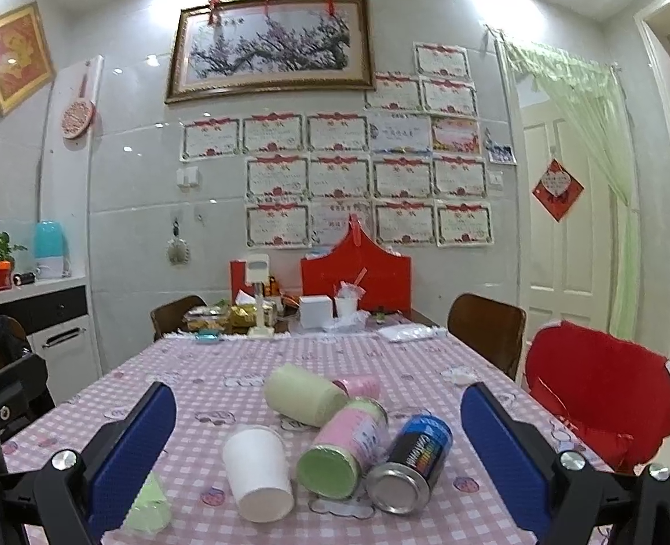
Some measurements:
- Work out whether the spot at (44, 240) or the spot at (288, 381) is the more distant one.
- The spot at (44, 240) is the farther one.
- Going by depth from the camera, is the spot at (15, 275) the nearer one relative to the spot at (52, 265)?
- Yep
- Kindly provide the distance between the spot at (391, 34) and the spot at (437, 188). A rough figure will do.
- About 0.8 meters apart.
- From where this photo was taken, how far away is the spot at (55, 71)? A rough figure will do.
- Approximately 1.3 meters.
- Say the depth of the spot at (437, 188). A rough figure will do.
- Somewhere near 1.5 meters.
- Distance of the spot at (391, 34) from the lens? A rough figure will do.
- Roughly 1.4 meters.
